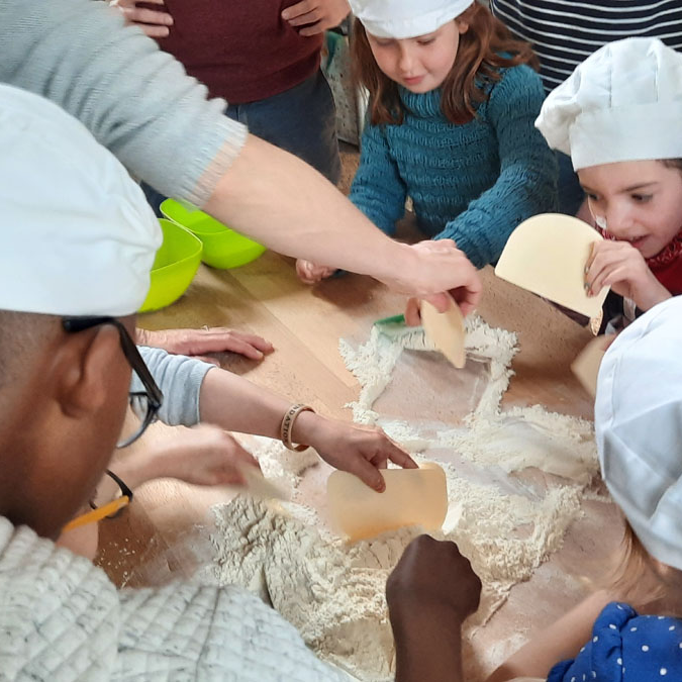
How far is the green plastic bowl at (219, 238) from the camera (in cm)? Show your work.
Opposite edges: (161, 203), (258, 258)
True size ≈ 20.6 cm
Size in the image = sqrt((258 - 161)^2 + (258 - 203)^2) = 112 px
Focal length ≈ 740 px
Depth = focal length * true size / size in the image = 740 * 20.6 / 112 = 136.1 cm
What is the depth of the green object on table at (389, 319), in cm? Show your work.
Opposite edges: (374, 324), (404, 318)
True size ≈ 5.1 cm
Size in the image = sqrt((404 - 374)^2 + (324 - 318)^2) = 31 px
Depth = focal length * true size / size in the image = 740 * 5.1 / 31 = 121.7 cm
